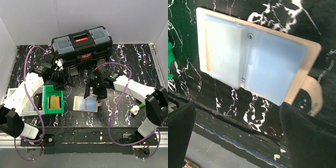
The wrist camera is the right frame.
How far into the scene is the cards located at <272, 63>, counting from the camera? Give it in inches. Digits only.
7.4
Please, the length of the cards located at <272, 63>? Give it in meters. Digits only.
0.160
